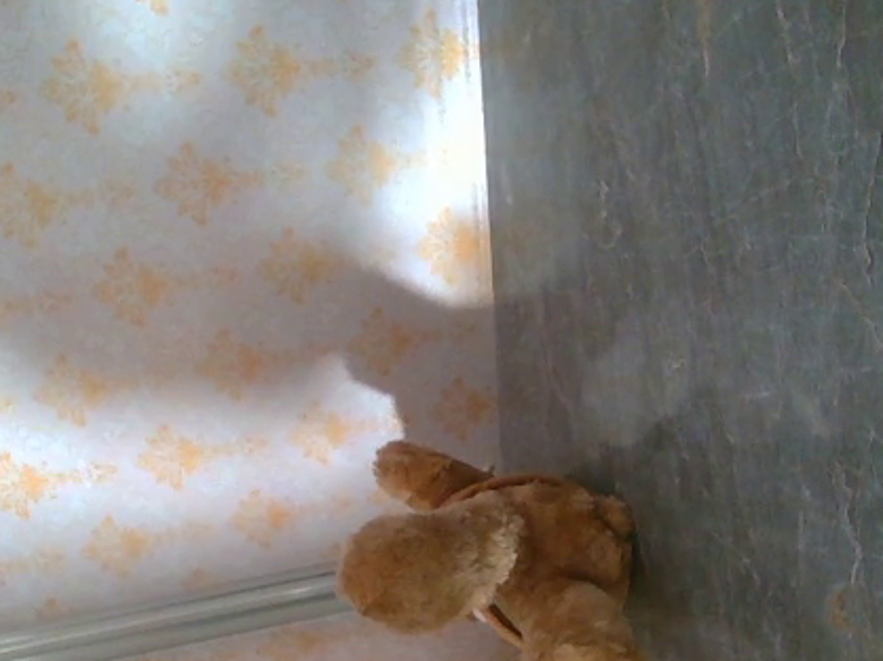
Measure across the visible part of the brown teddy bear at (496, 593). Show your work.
Actual span ≈ 14.9 cm
Opposite edges: (348, 542), (634, 642)
Span in pixels = sqrt((634 - 348)^2 + (642 - 542)^2) = 303 px
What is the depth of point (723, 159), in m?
0.335
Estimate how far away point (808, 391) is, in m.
0.309
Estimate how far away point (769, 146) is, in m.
0.305
